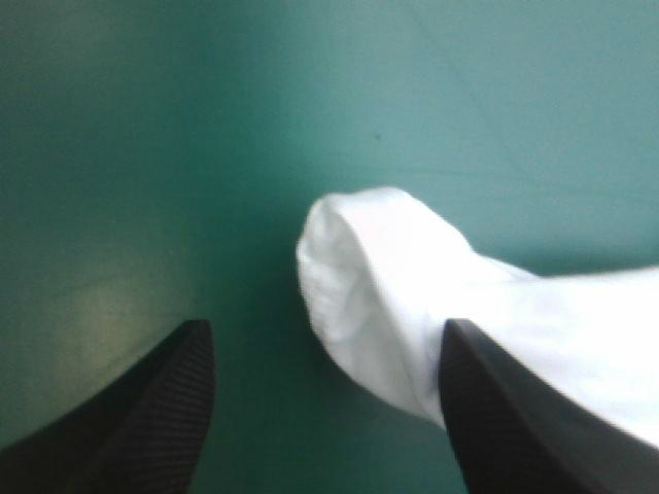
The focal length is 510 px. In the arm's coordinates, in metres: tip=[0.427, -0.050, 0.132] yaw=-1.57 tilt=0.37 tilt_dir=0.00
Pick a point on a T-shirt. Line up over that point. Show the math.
T-shirt: at (381, 279)
Spot straight below the gripper: (331, 336)
Offset right in the picture ≈ 0.013 m
Offset up in the picture ≈ 0.017 m
Picture right, in the arm's axes = (cos(yaw), sin(yaw)) = (cos(-1.57), sin(-1.57)) = (0.001, -1.000)
Picture up, in the arm's axes = (-sin(yaw), cos(yaw)) = (1.000, 0.001)
Move = offset right × picture right + offset up × picture up = 0.013 × (0.001, -1.000) + 0.017 × (1.000, 0.001) = (0.017, -0.013) m
Goal = tip + move = (0.427, -0.050) + (0.017, -0.013) = (0.444, -0.063) m
Length of the move = √(0.017² + (-0.013)²) = 0.021 m
Already lined up (within 0.02 m)? 0.021 ≥ 0.02, so no
